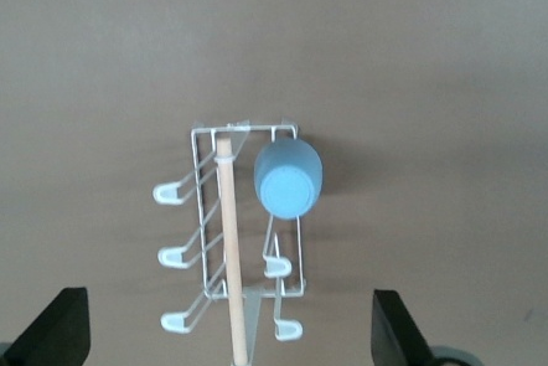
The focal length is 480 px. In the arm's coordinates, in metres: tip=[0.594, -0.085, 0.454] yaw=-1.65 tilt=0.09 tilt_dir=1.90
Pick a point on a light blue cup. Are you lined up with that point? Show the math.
Light blue cup: at (288, 168)
Where the gripper would land: (276, 161)
Offset right in the image ≈ 0.011 m
Offset up in the image ≈ -0.004 m
Image right, in the arm's axes = (cos(yaw), sin(yaw)) = (cos(-1.65), sin(-1.65)) = (-0.079, -0.997)
Image up, in the arm's axes = (-sin(yaw), cos(yaw)) = (0.997, -0.079)
Move = offset right · image right + offset up · image up = 0.011 · (-0.079, -0.997) + (-0.004) · (0.997, -0.079) = (-0.005, -0.011) m
Target = tip + move = (0.594, -0.085) + (-0.005, -0.011) = (0.589, -0.096) m
Length of the move = √((-0.005)² + (-0.011)²) = 0.012 m
Lined up (within 0.02 m)? 0.012 < 0.02, so yes
